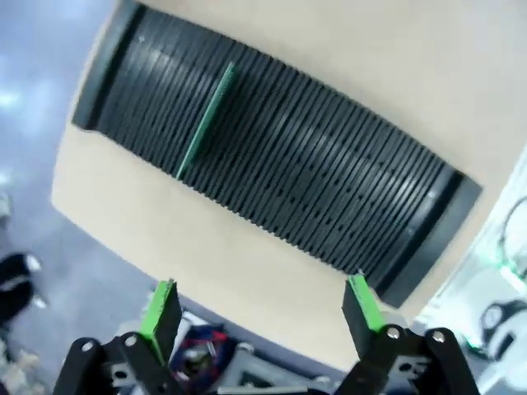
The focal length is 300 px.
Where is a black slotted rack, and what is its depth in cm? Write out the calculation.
Position in the image: (297, 158)
Edges: (235, 211), (312, 78)
Span in the image = √((312 - 235)² + (211 - 78)²) = 154 px
True span ≈ 17.6 cm
Distance = focal length · true span / span in the image = 300 · 17.6 / 154 = 34.3 cm
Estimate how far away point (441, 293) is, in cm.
51.3
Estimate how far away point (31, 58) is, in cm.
134.9
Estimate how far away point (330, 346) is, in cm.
40.1
